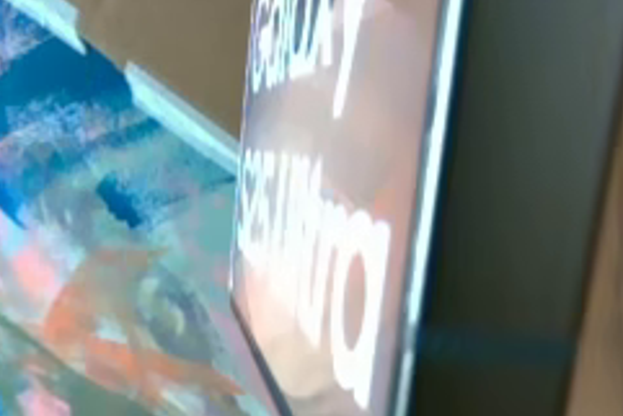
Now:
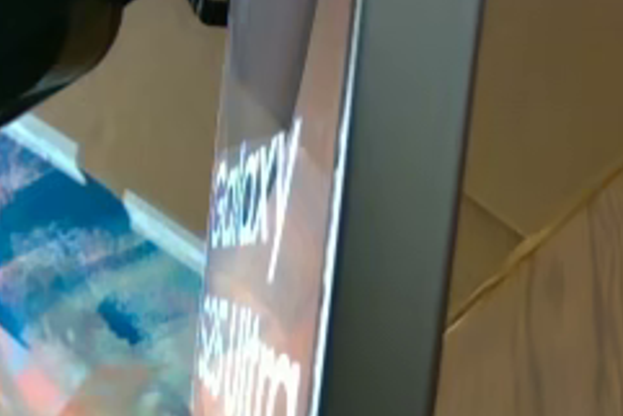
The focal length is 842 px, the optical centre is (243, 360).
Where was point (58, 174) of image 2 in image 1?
[56, 42]
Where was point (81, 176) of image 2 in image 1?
[81, 46]
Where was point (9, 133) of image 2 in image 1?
out of view
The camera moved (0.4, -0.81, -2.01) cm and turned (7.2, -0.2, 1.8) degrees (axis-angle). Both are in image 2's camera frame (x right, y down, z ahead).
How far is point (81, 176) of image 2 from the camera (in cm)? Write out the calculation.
In image 1: (81, 46)
Lens distortion: small
With the camera's turn undone = (81, 46) rotated by (-7.2, 0.2, -1.8) degrees = (82, 167)
Parallax in y = 167 - 176 = -9 px, too small to triangulate
Estimated depth: about 87.4 cm
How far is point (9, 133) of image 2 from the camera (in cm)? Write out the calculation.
In image 1: out of view, so can't triangulate
Estimated depth: about 86.4 cm
